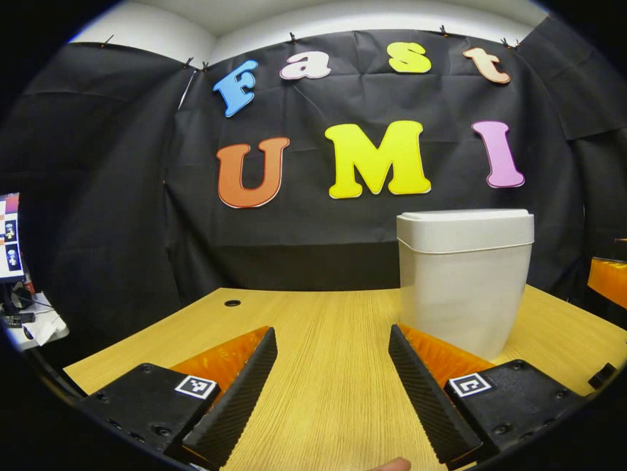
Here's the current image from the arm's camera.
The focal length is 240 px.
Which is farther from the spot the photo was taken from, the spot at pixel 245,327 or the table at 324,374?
I think the spot at pixel 245,327.
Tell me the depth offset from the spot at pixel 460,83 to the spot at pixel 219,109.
8.5in behind.
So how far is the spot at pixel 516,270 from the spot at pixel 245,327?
About 21.3in, straight-line.
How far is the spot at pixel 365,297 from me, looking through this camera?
The spot at pixel 365,297 sits about 25.9in away.
